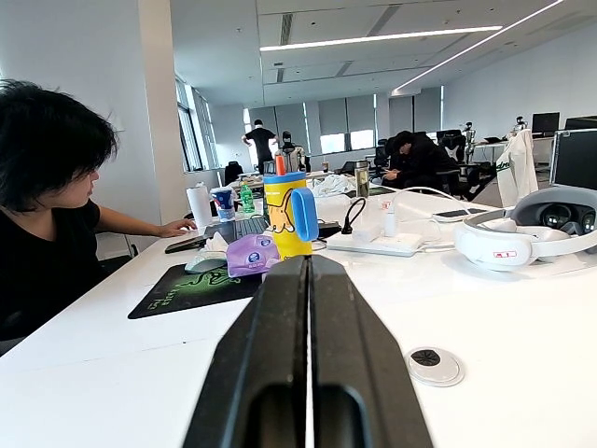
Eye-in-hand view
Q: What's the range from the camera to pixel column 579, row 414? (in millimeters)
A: approximately 229 millimeters
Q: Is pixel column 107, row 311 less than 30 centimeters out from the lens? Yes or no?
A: no
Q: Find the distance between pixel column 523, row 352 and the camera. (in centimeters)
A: approximately 30.7 centimeters
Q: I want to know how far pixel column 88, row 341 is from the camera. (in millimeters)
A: approximately 453 millimeters
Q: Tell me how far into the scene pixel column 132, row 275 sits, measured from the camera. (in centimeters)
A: approximately 74.7 centimeters
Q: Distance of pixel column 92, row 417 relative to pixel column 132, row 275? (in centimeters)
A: approximately 51.3 centimeters
